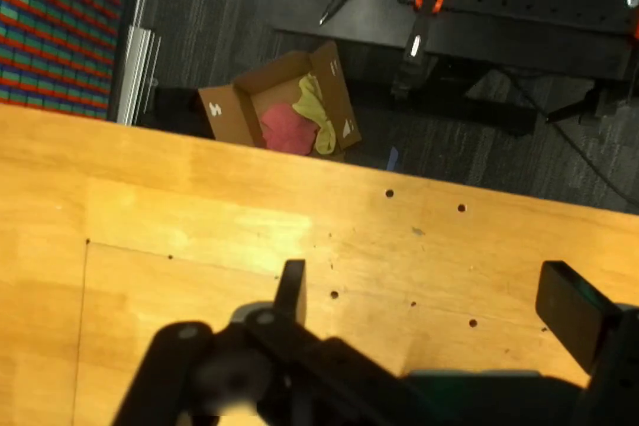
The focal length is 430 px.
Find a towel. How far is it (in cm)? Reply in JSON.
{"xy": [309, 107], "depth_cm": 135.0}
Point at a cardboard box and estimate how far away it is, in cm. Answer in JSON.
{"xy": [236, 102], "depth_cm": 123.6}
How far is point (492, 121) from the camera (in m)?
1.352
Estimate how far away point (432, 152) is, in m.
1.381
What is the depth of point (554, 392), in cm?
9.1
